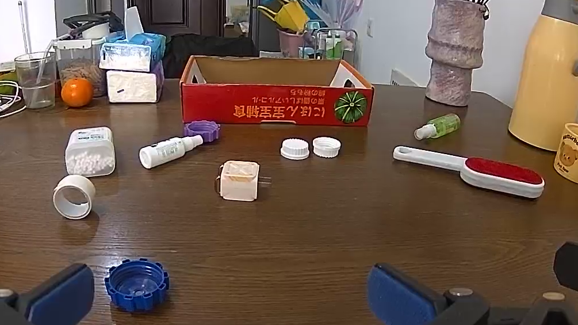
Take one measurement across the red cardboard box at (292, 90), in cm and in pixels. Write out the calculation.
True size ≈ 31.8 cm
Edge pixels: (180, 88), (373, 93)
Size in pixels = √((373 − 180)² + (93 − 88)²) = 193 px
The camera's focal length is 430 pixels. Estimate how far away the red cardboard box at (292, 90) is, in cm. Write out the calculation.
Distance = focal length × true size ÷ size in pixels = 430 × 31.8 ÷ 193 = 70.8 cm
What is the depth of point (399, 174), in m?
0.555
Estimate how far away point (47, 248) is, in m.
0.398
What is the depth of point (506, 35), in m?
0.971
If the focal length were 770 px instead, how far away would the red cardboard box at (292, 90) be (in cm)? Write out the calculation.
Distance = focal length × true size ÷ size in pixels = 770 × 31.8 ÷ 193 = 126.9 cm
